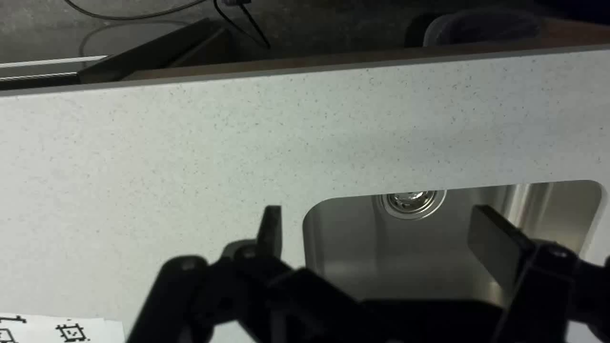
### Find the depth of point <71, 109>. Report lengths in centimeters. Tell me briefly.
The camera sees point <71, 109> at a depth of 36.2 cm.

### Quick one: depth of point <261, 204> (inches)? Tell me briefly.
Point <261, 204> is at a depth of 16.8 in.

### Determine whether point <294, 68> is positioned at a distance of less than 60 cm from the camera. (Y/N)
Y.

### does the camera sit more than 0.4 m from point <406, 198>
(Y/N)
Y.

